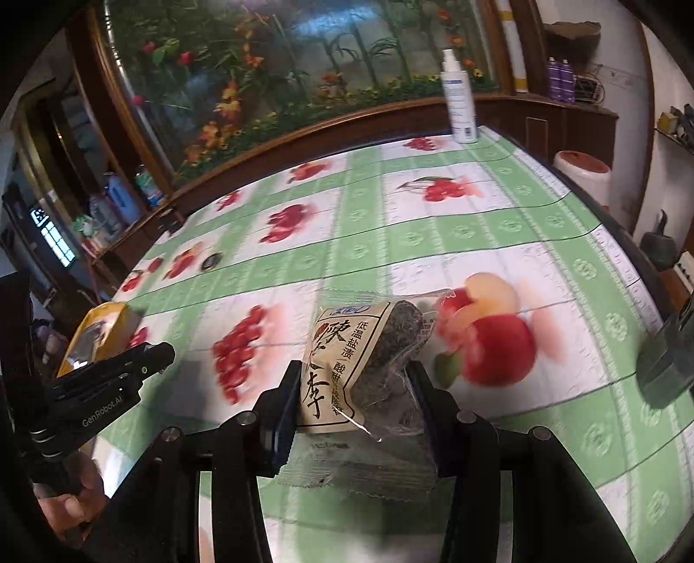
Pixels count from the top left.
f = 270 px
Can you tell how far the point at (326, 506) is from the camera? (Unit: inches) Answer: From where the picture was taken, the point at (326, 506) is about 4 in away.
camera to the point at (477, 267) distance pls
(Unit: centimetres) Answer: The estimated depth of the point at (477, 267) from the camera is 19 cm.
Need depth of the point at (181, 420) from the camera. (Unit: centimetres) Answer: The point at (181, 420) sits 17 cm from the camera.
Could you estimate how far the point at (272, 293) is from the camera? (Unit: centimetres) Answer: The point at (272, 293) lies at roughly 24 cm from the camera.
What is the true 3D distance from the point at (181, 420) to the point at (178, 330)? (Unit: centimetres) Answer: The Euclidean distance from the point at (181, 420) to the point at (178, 330) measures 12 cm.
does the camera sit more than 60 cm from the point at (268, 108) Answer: yes
